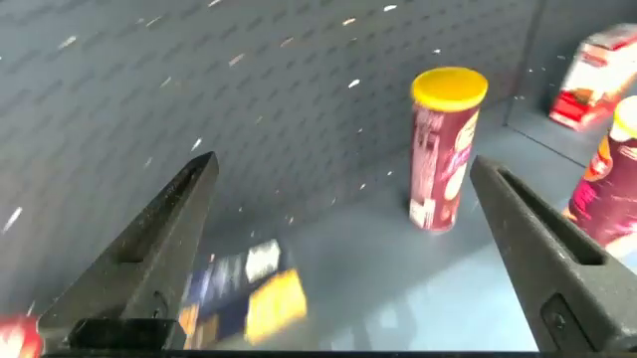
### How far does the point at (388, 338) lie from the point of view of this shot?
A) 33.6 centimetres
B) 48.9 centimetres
A

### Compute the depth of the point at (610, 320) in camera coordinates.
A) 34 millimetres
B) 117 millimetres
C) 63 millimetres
C

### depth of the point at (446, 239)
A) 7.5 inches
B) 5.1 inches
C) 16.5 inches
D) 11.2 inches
C

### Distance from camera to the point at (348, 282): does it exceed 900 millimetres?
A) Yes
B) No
B

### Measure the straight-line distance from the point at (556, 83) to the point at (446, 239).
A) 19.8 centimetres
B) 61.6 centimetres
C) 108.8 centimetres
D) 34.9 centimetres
D

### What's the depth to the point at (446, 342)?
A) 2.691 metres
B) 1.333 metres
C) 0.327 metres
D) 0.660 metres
C

